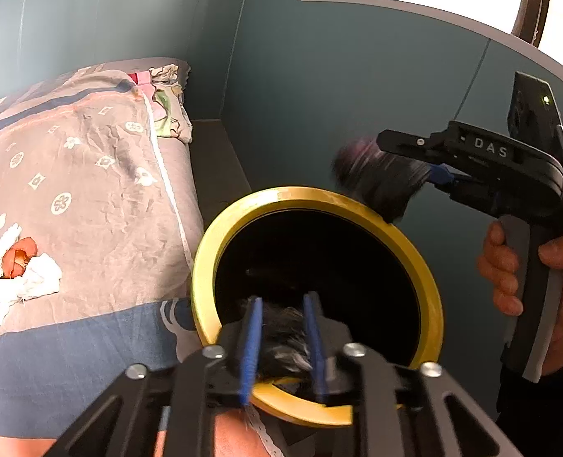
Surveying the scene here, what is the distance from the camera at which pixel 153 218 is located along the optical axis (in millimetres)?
311

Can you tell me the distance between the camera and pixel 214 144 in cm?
138.5

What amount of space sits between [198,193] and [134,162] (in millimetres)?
729

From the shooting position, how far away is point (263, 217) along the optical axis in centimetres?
29.5

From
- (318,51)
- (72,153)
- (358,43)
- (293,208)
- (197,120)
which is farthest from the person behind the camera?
(197,120)

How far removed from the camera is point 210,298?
194 millimetres

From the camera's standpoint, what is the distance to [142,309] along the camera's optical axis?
227mm

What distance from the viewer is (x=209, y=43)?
1210 mm

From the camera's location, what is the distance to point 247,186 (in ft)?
3.870

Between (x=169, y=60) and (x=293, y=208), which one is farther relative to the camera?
(x=169, y=60)

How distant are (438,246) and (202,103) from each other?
5.396 feet

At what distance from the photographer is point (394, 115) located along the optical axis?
0.404 meters

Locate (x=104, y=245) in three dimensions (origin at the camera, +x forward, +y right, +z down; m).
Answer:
(0.266, -0.226, 0.019)

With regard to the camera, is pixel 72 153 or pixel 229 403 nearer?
pixel 229 403

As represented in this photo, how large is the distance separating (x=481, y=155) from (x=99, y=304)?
13.95 inches

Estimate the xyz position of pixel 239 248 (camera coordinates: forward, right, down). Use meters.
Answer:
(0.277, -0.046, 0.021)

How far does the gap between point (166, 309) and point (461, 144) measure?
0.949ft

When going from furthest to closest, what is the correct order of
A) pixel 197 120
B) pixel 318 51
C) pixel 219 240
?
1. pixel 197 120
2. pixel 318 51
3. pixel 219 240

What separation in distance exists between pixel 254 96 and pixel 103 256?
40.01 inches

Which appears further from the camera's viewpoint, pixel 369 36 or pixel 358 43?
pixel 358 43

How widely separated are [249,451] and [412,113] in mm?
520

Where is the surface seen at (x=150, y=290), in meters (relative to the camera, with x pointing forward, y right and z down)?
(0.243, -0.142, 0.066)

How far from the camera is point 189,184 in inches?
17.55
